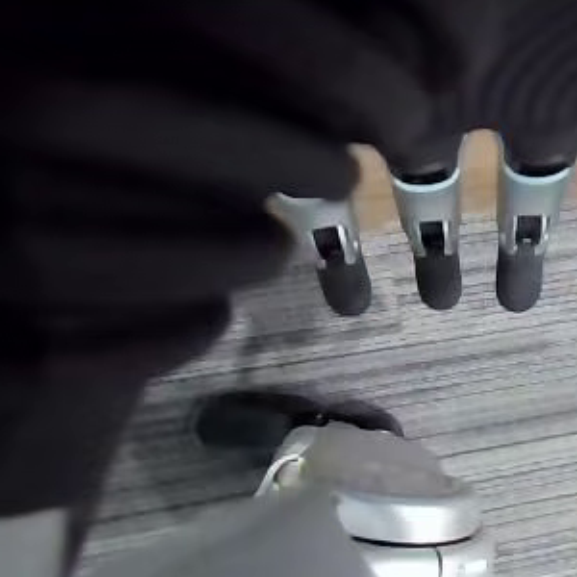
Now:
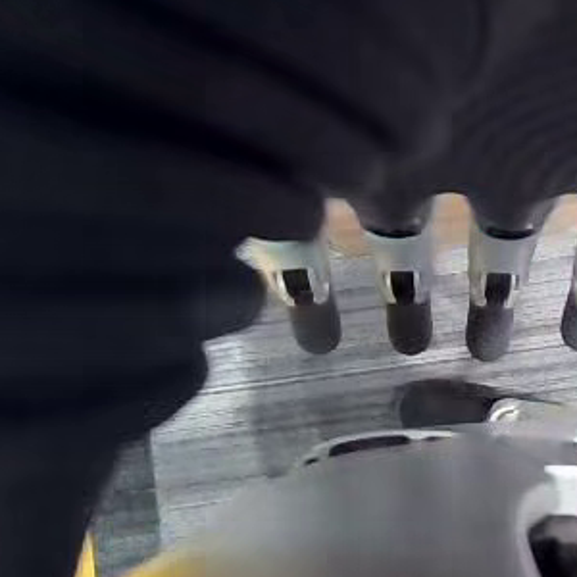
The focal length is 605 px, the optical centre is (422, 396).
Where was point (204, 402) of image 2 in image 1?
out of view
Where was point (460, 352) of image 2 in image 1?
[270, 359]
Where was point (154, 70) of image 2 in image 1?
on the gripper
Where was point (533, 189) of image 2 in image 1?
on the gripper
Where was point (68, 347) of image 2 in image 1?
on the gripper
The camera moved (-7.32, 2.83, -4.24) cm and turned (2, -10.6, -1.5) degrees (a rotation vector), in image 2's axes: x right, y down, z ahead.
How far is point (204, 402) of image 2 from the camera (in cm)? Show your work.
Same point in image 1: out of view, so can't triangulate
Estimated depth ~ 61.7 cm
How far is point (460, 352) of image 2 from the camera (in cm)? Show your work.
Same point in image 1: (270, 359)
Lens distortion: small
Without the rotation = (270, 359) rotated by (-2, 10.6, 1.5) degrees = (386, 379)
Parallax in x = 386 - 460 = -74 px
Pixels from centre = 386 - 422 = -36 px
Depth = (focal length * move right - pixels from centre * move ahead) / parallax = (605 * (-7.32) - (-36) * (-4.24)) / (-74) = (-4428.6 - 152.64) / (-74) = -4581.24 / (-74) = 61.9 cm
